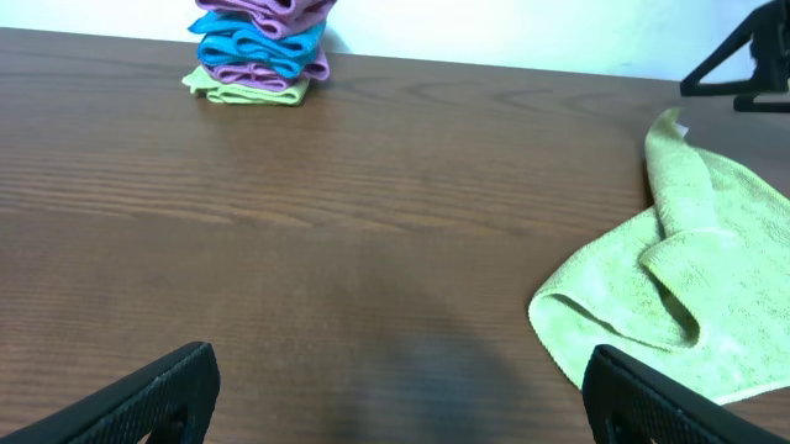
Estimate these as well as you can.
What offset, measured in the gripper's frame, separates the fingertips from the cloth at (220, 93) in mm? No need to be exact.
194 mm to the left, 8 mm up and 381 mm forward in the gripper frame.

